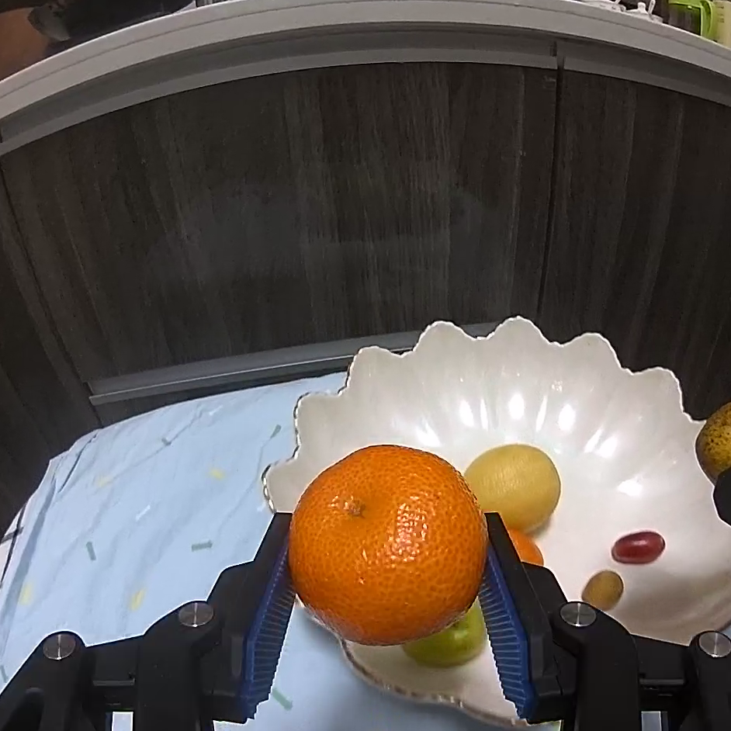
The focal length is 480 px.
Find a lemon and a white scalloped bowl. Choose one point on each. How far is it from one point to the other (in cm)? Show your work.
Lemon: at (514, 479), depth ≈ 25.5 cm
White scalloped bowl: at (617, 434), depth ≈ 31.7 cm
Offset in the image plane ≈ 9.9 cm
Depth offset = 31.7 - 25.5 = 6.2 cm
Total distance = √(offset in the image plane² + depth offset²) = √(9.9² + 6.2²) = 11.7 cm
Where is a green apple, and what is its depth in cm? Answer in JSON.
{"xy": [453, 644], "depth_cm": 20.1}
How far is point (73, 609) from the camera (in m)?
0.25
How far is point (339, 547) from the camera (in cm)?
9.2
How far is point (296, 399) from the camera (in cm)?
40.2
